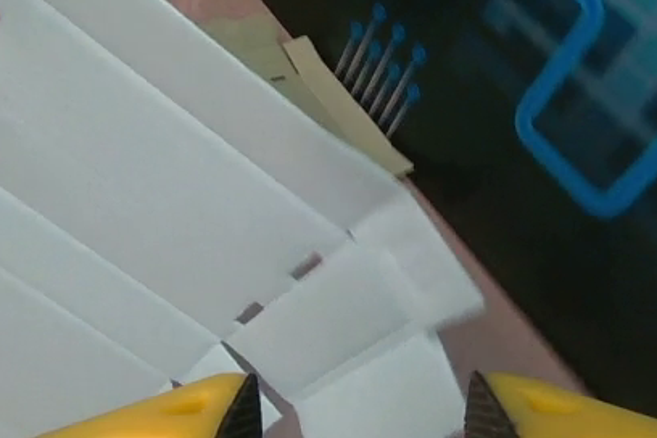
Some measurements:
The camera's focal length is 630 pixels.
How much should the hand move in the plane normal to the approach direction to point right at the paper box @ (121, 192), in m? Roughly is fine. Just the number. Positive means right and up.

(-0.09, -0.05)

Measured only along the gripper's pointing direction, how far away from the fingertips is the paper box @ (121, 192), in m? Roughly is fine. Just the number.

0.15

